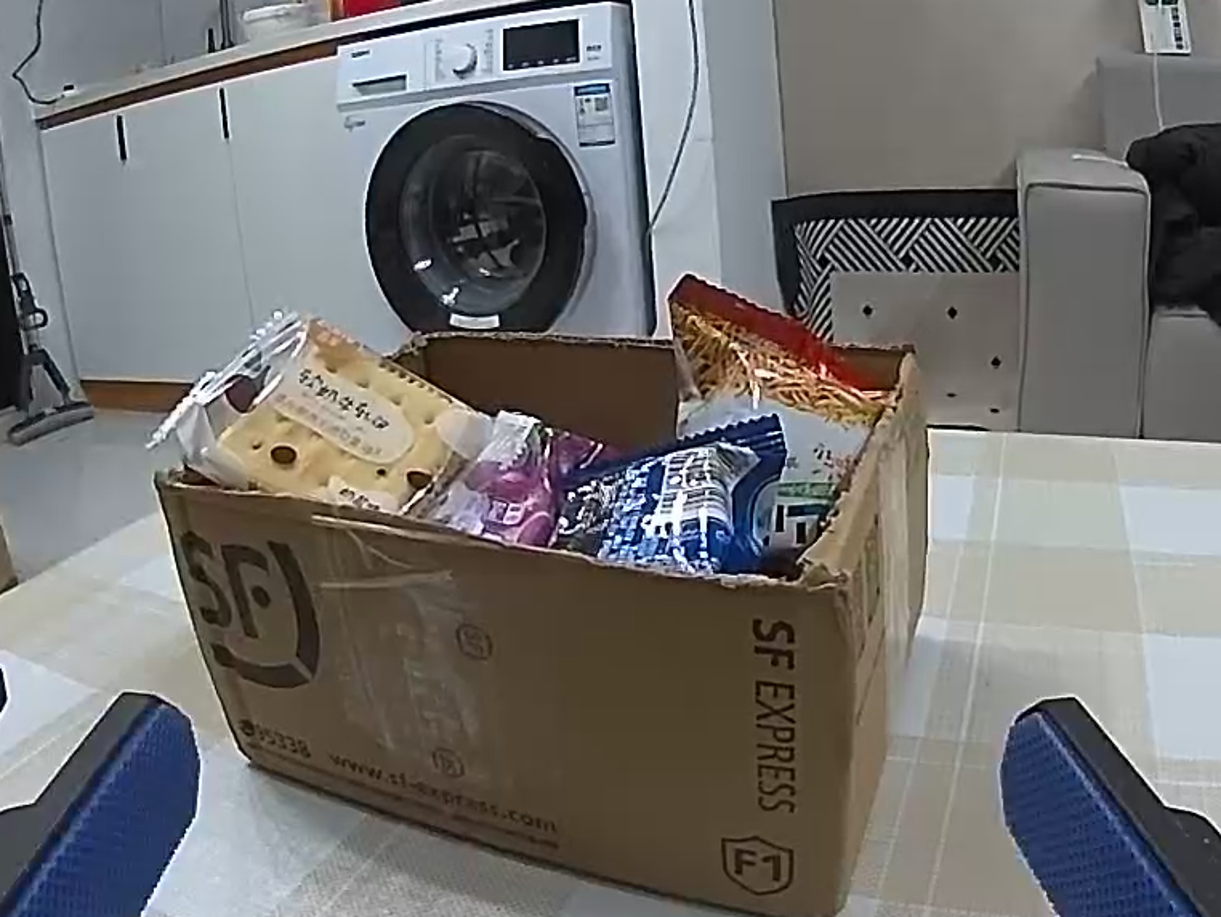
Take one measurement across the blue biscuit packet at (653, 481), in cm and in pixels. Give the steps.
True size: about 4.9 cm
Opposite edges: (582, 471), (772, 500)
Size in the image = sqrt((772 - 582)^2 + (500 - 471)^2) = 192 px
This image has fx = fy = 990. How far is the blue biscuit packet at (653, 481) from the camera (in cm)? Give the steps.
Distance = focal length * true size / size in the image = 990 * 4.9 / 192 = 25.3 cm
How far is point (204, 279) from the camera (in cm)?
226.4
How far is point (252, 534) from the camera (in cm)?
25.0
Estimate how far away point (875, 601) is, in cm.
23.0
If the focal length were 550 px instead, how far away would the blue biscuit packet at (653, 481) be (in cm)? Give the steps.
Distance = focal length * true size / size in the image = 550 * 4.9 / 192 = 14.0 cm
